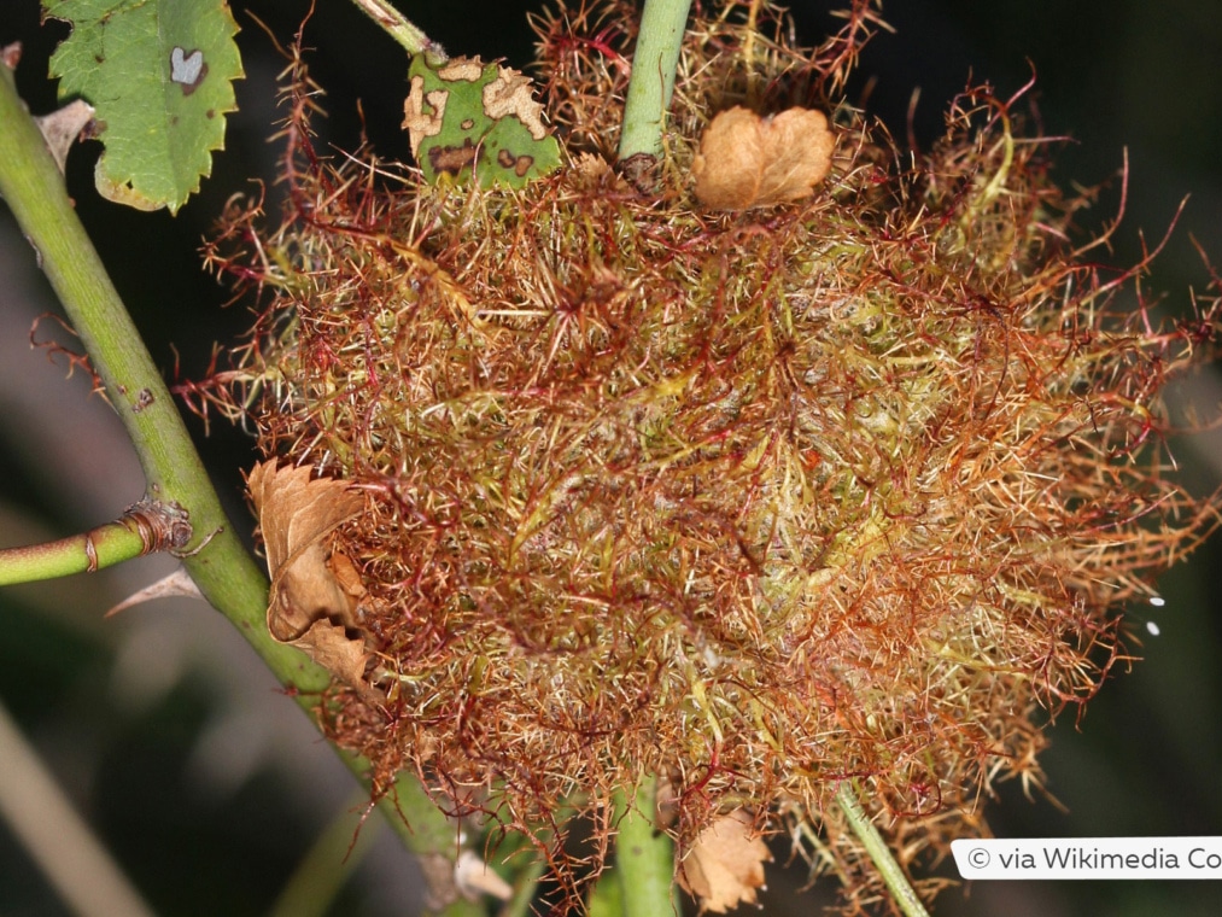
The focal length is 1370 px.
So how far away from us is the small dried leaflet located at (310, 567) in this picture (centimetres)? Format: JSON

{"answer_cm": 9.9}

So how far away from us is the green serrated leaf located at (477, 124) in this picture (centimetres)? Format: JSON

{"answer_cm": 9.6}

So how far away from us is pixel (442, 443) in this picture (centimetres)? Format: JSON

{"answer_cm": 9.6}

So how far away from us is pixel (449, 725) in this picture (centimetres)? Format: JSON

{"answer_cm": 10.1}

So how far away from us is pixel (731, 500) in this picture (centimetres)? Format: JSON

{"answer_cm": 9.5}

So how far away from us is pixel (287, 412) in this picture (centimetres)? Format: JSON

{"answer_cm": 10.6}

